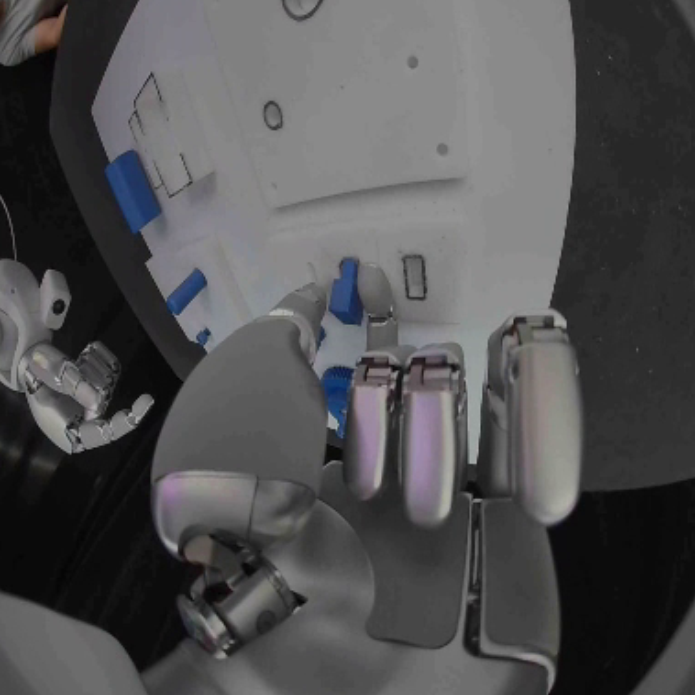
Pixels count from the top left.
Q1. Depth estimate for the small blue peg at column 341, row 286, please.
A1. Around 5.0 inches.

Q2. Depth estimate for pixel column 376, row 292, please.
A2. Around 4.9 inches.

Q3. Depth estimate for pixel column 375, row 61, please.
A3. Around 2.7 inches.

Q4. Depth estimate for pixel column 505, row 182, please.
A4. Around 3.3 inches.

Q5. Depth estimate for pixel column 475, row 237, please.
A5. Around 4.1 inches.

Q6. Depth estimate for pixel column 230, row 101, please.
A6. Around 4.0 inches.

